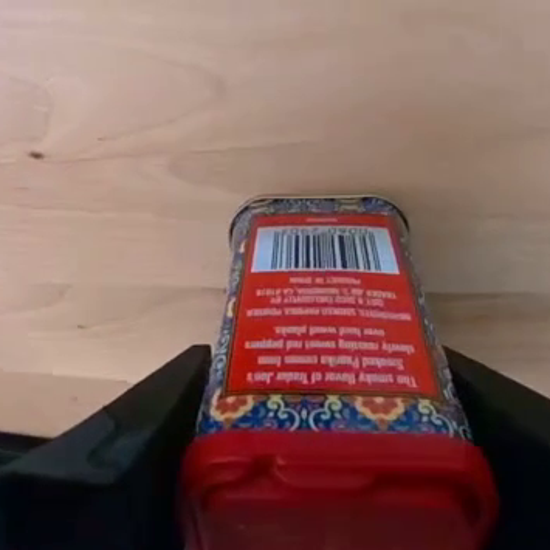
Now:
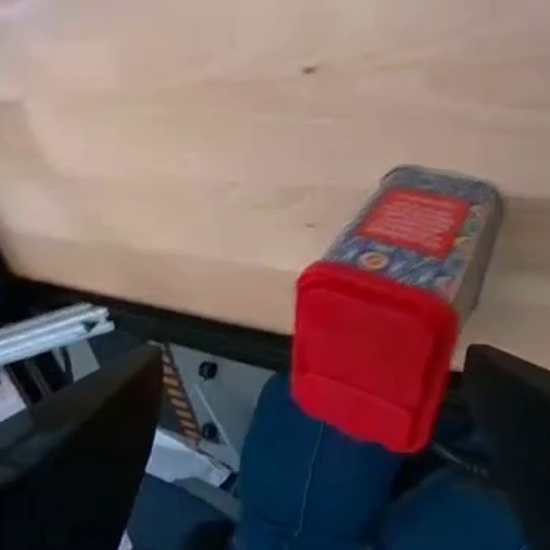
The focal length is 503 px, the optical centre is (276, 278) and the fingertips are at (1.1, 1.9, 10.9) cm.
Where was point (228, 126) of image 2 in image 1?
out of view
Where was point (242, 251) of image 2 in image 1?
[12, 359]
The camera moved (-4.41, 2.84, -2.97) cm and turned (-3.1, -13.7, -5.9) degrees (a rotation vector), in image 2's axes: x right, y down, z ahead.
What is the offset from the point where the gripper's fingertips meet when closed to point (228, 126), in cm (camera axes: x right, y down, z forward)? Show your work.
Match in image 1: out of view, so can't triangulate
Depth by eye ≈ 23.1 cm
Right of the camera = (x - centre x) × depth / focal length = (228 - 276) × 23.1 / 503 = -2.2 cm
Down from the camera = (y - centre y) × depth / focal length = (126 - 278) × 23.1 / 503 = -7.0 cm
From the fingertips = (right, down, depth) - fingertips = (-2.2, -7.0, 23.1) - (1.1, 1.9, 10.9) = (-3.3, -8.9, 12.2) cm
If I closed now, would that point be between the fingertips? no
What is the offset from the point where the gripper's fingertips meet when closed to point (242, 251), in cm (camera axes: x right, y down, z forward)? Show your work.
Match in image 1: (12, 359)
Lens distortion: small
With the camera's turn undone = (12, 359) rotated by (3.1, 13.7, 5.9) degrees = (147, 306)
Disparity in x = 147 - 242 = -95 px
Pixels from centre = 147 - 276 = -129 px
Depth = (focal length × move right - pixels from centre × move ahead) / disparity = (503 × (-4.41) - (-129) × (-2.97)) / (-95) = (-2218.23 - 383.13) / (-95) = -2601.36 / (-95) = 27.4 cm
Right of the camera = (x - centre x) × depth / focal length = (242 - 276) × 27.4 / 503 = -1.9 cm
Down from the camera = (y - centre y) × depth / focal length = (251 - 278) × 27.4 / 503 = -1.5 cm
From the fingertips = (right, down, depth) - fingertips = (-1.9, -1.5, 27.4) - (1.1, 1.9, 10.9) = (-3.0, -3.4, 16.5) cm
If I closed now, would that point be between the fingertips? no
